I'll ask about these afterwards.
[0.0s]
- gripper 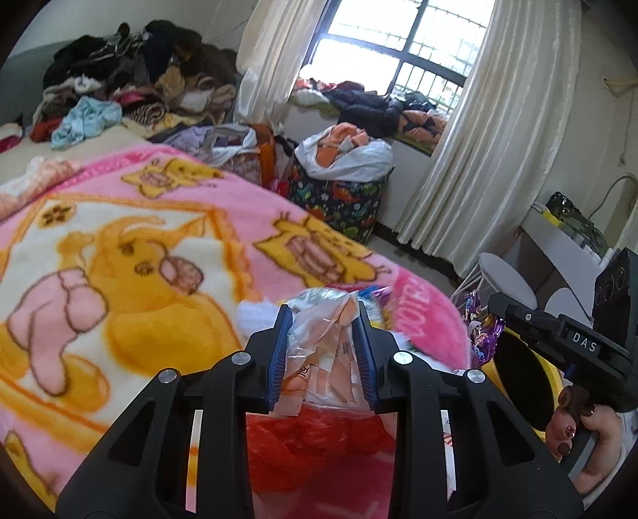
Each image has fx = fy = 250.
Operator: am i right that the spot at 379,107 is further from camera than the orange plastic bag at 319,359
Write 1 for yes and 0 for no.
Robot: 1
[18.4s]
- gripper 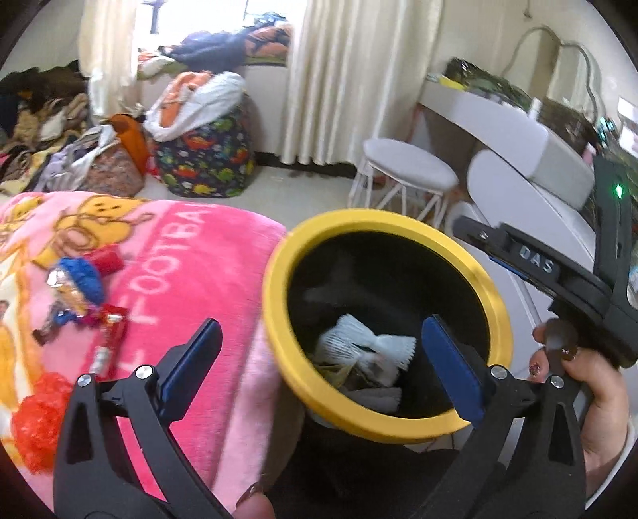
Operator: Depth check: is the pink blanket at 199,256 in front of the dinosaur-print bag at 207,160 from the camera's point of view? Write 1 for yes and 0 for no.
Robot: 1
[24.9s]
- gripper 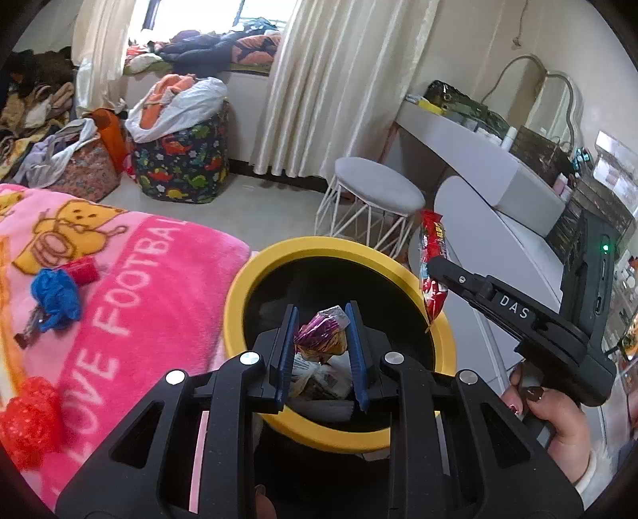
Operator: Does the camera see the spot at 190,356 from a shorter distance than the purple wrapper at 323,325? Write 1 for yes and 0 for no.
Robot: 0
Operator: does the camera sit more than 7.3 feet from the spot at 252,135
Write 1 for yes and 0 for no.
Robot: 0
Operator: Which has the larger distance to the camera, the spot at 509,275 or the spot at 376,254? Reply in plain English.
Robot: It's the spot at 509,275.
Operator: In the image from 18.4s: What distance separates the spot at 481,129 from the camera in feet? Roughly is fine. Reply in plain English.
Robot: It's 2 feet away.
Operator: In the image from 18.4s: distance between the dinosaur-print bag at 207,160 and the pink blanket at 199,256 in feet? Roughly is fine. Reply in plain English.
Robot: Just about 3 feet.
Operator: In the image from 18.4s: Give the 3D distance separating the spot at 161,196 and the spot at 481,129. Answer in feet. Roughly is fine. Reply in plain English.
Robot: Best guess: 5 feet.
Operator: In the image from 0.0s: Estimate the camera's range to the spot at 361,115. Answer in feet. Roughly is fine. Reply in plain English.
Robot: Roughly 4 feet from the viewpoint.
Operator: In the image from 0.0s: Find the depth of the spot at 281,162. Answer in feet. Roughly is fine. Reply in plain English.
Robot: I'd estimate 5 feet.
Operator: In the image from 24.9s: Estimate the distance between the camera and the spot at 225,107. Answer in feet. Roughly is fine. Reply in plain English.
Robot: Somewhere near 3 feet.
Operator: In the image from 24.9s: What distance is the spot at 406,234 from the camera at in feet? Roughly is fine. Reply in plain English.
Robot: I'd estimate 3 feet.
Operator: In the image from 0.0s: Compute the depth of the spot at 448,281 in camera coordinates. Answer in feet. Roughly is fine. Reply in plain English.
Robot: About 5 feet from the camera.
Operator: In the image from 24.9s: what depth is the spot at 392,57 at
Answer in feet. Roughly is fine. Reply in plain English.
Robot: I'd estimate 3 feet.
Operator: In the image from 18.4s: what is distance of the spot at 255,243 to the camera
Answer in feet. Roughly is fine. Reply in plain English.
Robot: It's roughly 1 foot from the lens.
